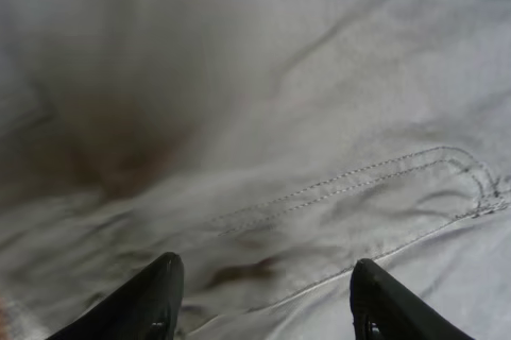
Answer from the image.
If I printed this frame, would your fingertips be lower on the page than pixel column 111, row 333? no
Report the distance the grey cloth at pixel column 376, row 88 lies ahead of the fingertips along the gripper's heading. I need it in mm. 88 mm
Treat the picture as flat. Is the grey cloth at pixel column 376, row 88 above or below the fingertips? above
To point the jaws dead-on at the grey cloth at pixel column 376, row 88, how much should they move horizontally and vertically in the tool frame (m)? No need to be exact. right: 0.05 m / up: 0.03 m
